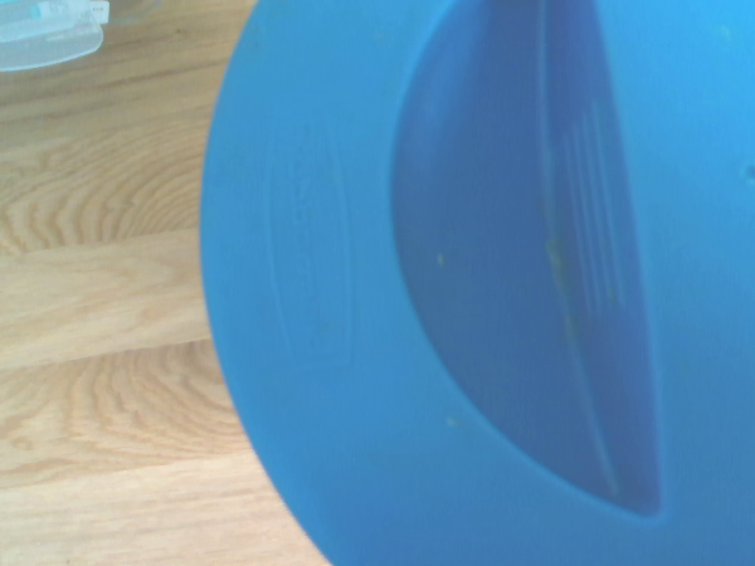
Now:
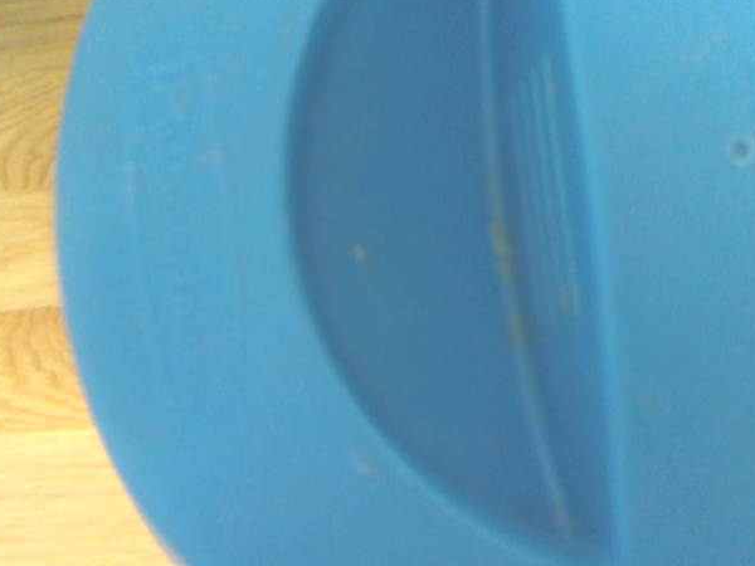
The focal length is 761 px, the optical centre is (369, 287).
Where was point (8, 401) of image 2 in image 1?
[94, 443]
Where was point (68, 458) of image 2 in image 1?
[154, 494]
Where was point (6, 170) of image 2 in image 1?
[81, 225]
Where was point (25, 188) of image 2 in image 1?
[100, 240]
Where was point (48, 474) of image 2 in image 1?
[136, 511]
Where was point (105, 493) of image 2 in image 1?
[191, 526]
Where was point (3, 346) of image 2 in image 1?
[87, 391]
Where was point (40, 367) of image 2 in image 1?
[124, 409]
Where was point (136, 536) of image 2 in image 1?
[224, 565]
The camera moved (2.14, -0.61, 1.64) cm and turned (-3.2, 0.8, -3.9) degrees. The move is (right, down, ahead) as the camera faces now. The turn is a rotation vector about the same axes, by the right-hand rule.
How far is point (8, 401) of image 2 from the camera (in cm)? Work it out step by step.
Same point in image 1: (94, 443)
Lens distortion: small
Without the rotation = (94, 443) rotated by (3.2, -0.8, 3.9) degrees = (76, 381)
Shift in x = 76 - 8 = 68 px
Pixels from centre = 76 - 369 = -293 px
Depth = (focal length * move right - pixels from centre * move ahead) / shift = (761 * 2.14 - (-293) * 1.64) / 68 = (1628.54 - (-480.52)) / 68 = 2109.06 / 68 = 31.0 cm
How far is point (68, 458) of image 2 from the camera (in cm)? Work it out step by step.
Same point in image 1: (154, 494)
Lens distortion: small
Without the rotation = (154, 494) rotated by (3.2, -0.8, 3.9) degrees = (133, 435)
Shift in x = 133 - 68 = 65 px
Pixels from centre = 133 - 369 = -236 px
Depth = (focal length * move right - pixels from centre * move ahead) / shift = (761 * 2.14 - (-236) * 1.64) / 65 = (1628.54 - (-387.04)) / 65 = 2015.58 / 65 = 31.0 cm
